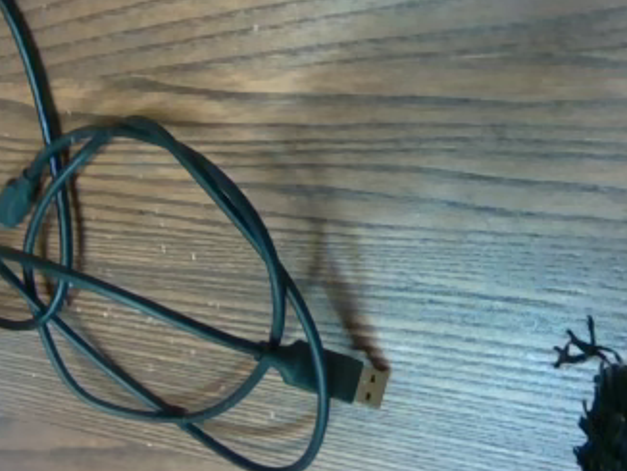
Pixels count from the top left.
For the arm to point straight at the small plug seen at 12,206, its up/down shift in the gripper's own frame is 1.8 inches down.
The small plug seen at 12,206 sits 7.5 inches from the gripper's fingertips.
